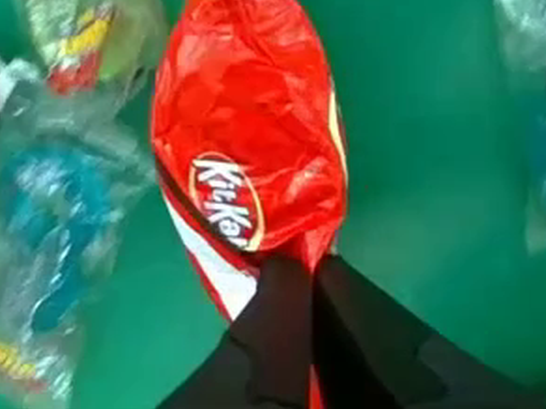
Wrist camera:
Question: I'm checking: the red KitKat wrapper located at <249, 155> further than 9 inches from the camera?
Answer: no

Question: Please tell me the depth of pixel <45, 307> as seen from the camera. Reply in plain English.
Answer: Maybe 5.2 inches.

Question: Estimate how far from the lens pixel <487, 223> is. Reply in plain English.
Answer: Pixel <487, 223> sits about 5.0 inches away.

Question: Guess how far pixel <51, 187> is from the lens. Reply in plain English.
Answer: That's 5.0 inches.

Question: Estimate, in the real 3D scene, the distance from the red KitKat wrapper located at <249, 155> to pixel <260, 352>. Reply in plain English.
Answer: approx 1.6 inches

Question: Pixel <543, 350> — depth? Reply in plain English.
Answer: Somewhere near 5.4 inches.

